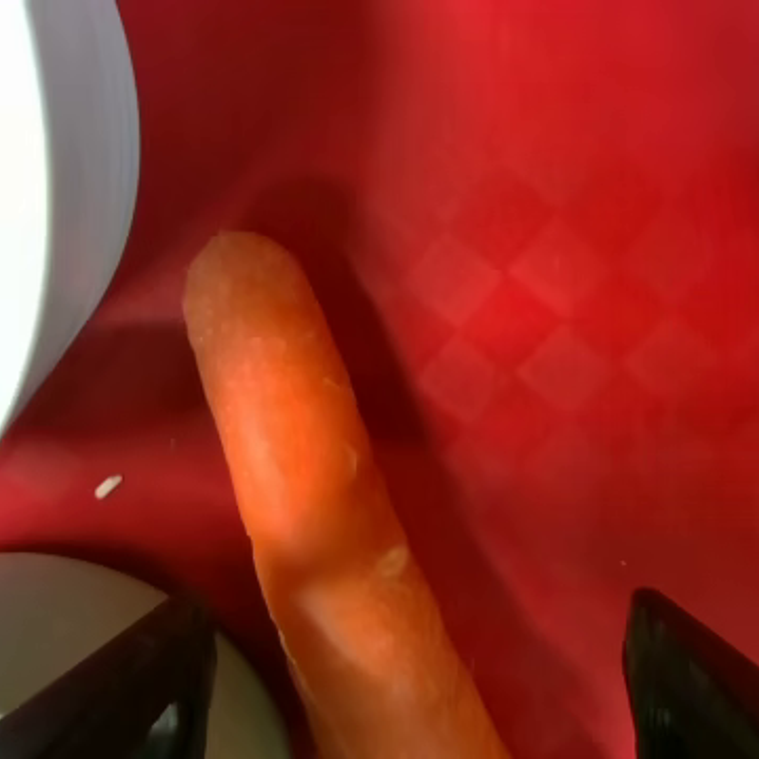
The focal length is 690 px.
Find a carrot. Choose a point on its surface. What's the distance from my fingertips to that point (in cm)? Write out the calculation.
Where the fingertips would meet: at (417, 623), depth: about 9.5 cm
Carrot: at (378, 673), depth: about 10.8 cm
Forward = object depth - fingertip depth = 10.8 - 9.5 = 1.3 cm
Right of the fingertips: about -0.6 cm
Down from the fingertips: about 1.3 cm
Straight-line distance = sqrt(forward^2 + right^2 + down^2) = sqrt(1.3^2 + (-0.6)^2 + 1.3^2) = 1.9 cm
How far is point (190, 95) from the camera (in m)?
0.104
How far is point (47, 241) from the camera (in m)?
0.063
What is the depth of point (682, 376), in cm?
11.6
